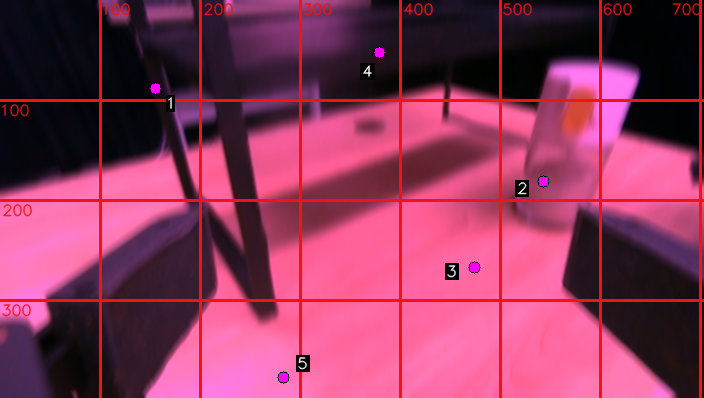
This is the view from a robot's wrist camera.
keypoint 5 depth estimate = 20.7 centimeters
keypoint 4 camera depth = 20.3 centimeters
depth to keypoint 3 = 27.4 centimeters
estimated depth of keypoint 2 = 28.7 centimeters
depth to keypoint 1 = 31.3 centimeters
